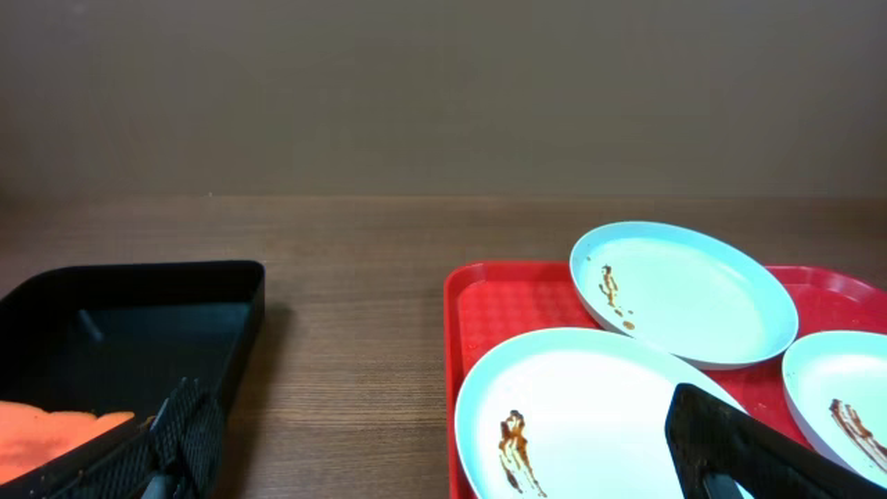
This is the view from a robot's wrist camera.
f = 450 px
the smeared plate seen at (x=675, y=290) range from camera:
42 cm
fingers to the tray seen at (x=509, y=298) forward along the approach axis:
28 cm
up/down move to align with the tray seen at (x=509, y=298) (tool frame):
15 cm down
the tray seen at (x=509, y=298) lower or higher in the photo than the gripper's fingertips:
higher
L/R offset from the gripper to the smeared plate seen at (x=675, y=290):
21 cm to the right
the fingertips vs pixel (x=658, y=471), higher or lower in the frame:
higher
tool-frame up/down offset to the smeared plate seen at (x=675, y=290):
14 cm down
